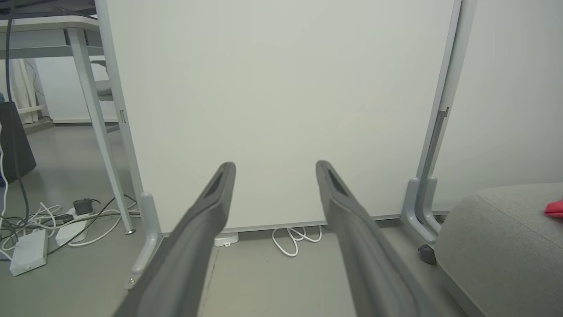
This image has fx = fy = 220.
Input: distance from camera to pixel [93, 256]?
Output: roughly 0.751 m
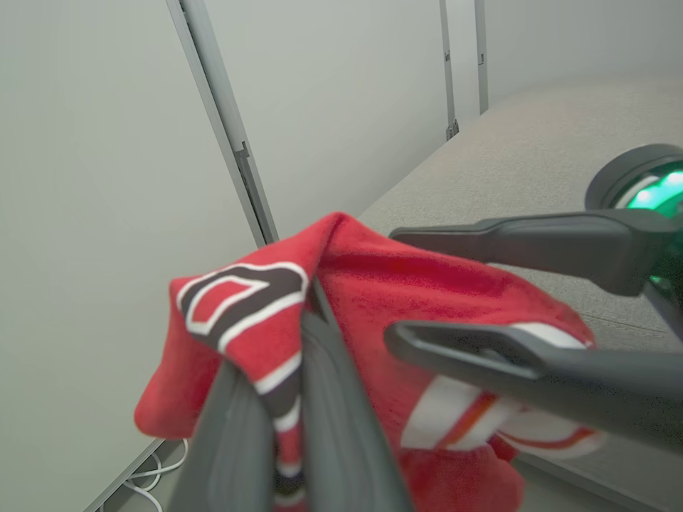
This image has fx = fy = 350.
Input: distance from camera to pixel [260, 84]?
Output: roughly 0.720 m
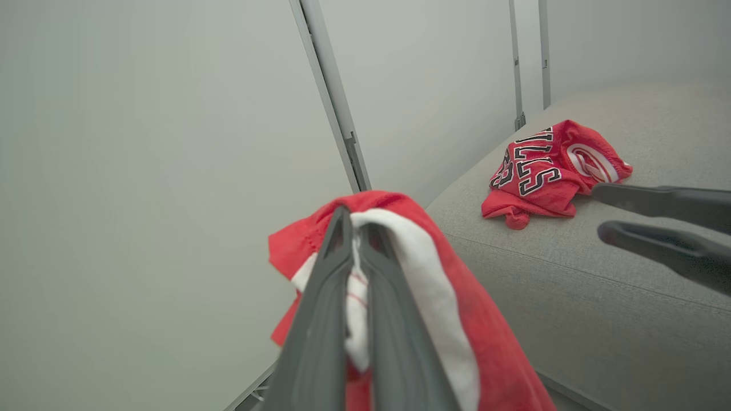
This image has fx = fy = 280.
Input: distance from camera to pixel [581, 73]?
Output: roughly 1.128 m
